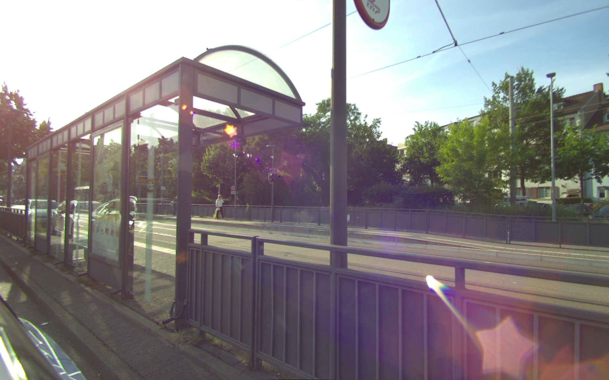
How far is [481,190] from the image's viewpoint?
69.6ft

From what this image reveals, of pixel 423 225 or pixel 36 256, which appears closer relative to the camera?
pixel 36 256

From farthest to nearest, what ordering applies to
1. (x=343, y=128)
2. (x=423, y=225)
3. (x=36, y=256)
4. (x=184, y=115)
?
(x=423, y=225) → (x=36, y=256) → (x=184, y=115) → (x=343, y=128)

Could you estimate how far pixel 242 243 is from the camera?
11.5 metres

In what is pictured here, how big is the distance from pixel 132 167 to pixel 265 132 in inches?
74.9

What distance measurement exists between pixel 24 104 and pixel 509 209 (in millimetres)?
27378

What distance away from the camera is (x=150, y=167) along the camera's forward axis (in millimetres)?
3482

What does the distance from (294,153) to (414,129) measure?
1275 cm

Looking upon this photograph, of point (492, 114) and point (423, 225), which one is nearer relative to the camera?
point (423, 225)

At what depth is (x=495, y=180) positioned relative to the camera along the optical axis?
991 inches

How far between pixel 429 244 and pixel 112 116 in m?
9.42

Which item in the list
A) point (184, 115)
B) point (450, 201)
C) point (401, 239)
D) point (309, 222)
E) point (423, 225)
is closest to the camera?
point (184, 115)

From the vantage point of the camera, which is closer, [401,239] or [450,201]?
[401,239]

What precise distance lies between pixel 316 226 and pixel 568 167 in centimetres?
1665

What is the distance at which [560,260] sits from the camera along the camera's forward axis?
8.01 metres

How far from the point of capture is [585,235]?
991 centimetres

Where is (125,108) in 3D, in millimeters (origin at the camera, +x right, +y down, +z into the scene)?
(-2163, -977, 3935)

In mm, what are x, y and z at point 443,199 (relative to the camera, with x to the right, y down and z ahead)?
(11158, 802, 24518)

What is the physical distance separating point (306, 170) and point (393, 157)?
1119cm

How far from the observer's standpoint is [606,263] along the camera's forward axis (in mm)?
7489

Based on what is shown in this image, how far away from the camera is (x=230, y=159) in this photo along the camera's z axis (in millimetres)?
22103

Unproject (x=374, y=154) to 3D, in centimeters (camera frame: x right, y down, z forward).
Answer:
(771, -351, 3274)

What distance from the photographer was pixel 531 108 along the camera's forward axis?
34553 mm
